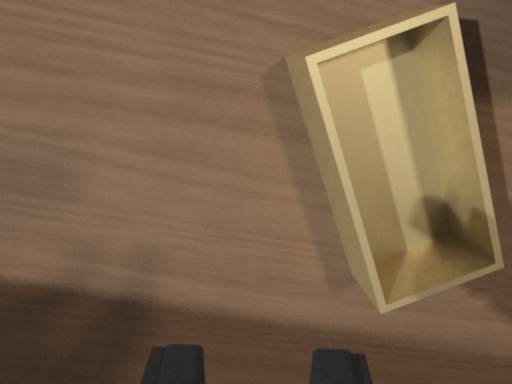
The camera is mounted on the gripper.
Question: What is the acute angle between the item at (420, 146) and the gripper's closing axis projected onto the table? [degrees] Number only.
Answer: 70

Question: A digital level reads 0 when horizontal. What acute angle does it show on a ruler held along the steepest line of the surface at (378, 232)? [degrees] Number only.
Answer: 0

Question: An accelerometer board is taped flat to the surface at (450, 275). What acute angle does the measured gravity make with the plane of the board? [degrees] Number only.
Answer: 1

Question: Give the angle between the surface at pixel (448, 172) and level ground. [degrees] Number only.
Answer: 90

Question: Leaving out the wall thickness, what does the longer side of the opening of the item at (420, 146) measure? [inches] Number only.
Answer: 5

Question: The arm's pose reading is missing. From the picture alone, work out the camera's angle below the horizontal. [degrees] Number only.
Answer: 72

